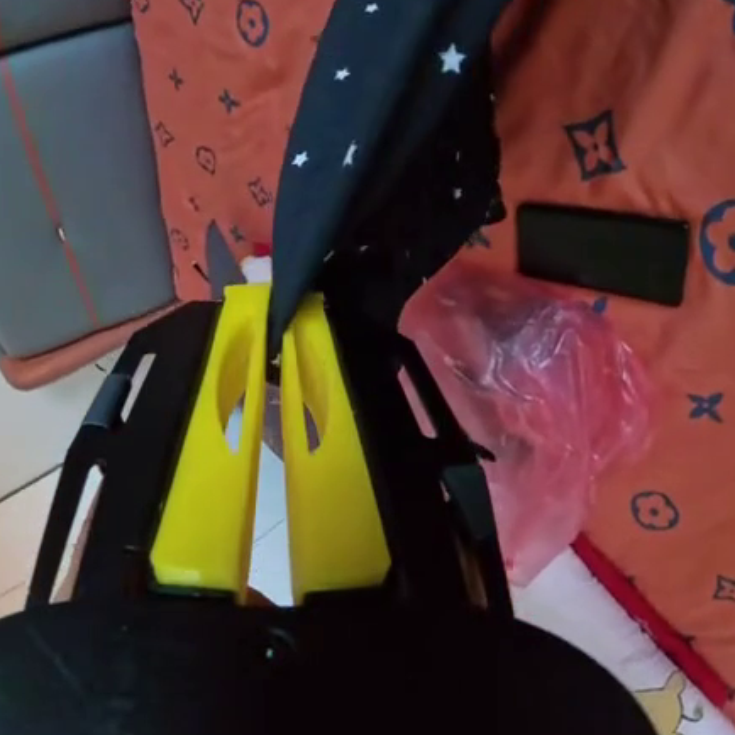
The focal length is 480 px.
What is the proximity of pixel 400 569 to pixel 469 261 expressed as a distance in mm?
490

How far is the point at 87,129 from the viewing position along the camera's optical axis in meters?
0.763

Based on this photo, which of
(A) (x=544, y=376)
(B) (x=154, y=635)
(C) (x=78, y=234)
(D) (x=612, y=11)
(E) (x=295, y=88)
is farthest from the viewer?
(C) (x=78, y=234)

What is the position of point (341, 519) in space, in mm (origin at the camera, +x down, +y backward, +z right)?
(24, -75, -3)

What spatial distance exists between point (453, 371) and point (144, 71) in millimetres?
803

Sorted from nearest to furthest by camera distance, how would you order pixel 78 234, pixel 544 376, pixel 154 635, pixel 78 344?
pixel 154 635 < pixel 544 376 < pixel 78 234 < pixel 78 344

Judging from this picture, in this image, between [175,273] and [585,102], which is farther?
[175,273]

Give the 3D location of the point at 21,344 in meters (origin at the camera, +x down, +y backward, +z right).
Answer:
(-0.032, -1.068, -0.934)

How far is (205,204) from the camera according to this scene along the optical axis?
2.970ft

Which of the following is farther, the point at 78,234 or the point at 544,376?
the point at 78,234

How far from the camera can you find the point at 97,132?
0.783 m

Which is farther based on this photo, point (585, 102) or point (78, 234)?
point (78, 234)

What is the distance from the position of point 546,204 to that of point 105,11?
32.25 inches

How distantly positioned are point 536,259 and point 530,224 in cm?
3.7

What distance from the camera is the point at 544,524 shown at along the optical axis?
45.1 centimetres

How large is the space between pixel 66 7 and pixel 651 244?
0.933 meters

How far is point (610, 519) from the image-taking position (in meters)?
0.575

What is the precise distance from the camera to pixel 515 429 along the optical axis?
0.435m

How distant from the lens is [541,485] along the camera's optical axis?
443 millimetres

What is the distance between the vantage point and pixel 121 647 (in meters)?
0.048

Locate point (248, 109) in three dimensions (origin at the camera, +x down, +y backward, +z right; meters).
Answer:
(-0.385, -0.625, -0.168)

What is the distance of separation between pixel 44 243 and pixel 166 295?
459 millimetres

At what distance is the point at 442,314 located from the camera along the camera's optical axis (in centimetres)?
47.9
